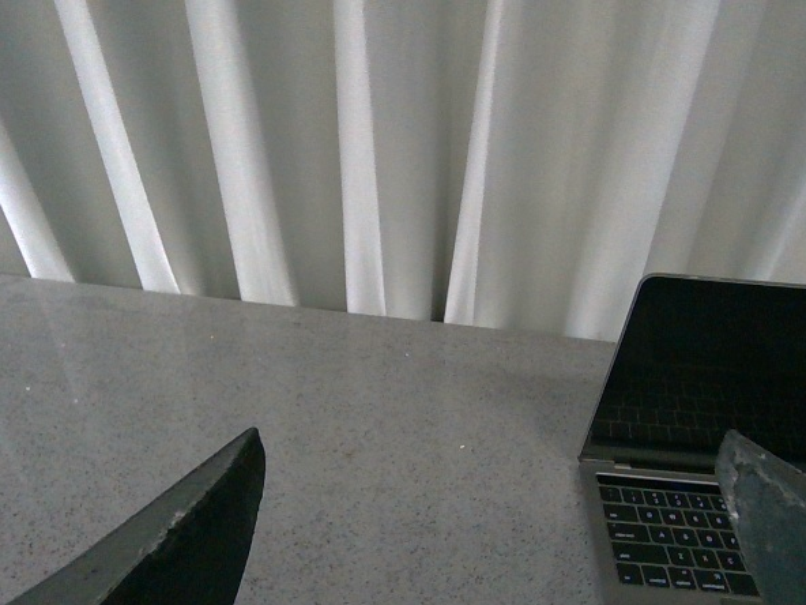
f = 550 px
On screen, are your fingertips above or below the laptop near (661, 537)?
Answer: above
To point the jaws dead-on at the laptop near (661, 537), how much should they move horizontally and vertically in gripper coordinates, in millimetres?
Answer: right by 169 mm, down by 281 mm
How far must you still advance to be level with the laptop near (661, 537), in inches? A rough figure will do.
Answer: 8 in
